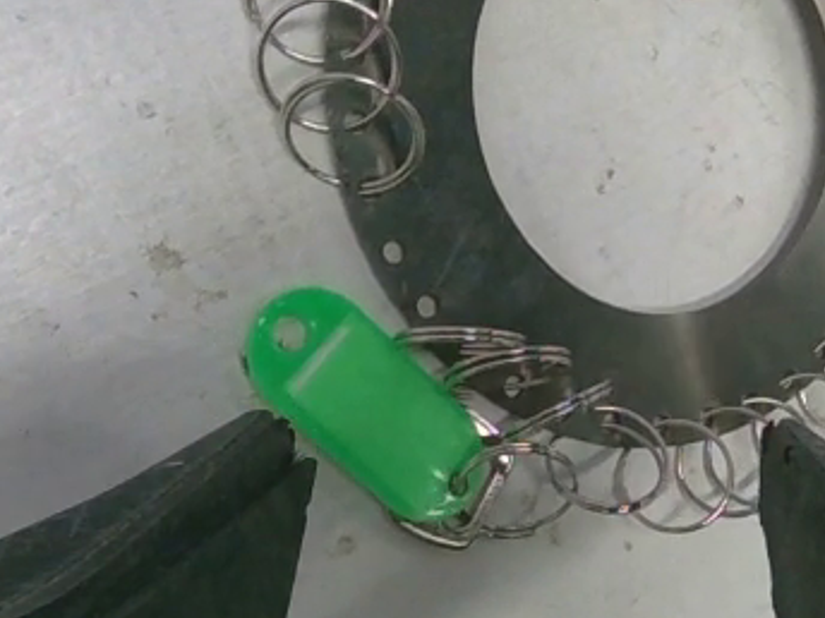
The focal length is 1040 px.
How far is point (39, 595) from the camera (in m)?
0.082
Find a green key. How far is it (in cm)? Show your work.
Pixel: (336, 377)
Edges: (262, 310), (451, 480)
Size in the image = sqrt((451 - 262)**2 + (480 - 310)**2) = 254 px
Real size ~ 4.3 cm
Distance from the camera = focal length * real size / size in the image = 1040 * 4.3 / 254 = 17.6 cm
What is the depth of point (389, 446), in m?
0.175
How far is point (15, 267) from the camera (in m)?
0.152
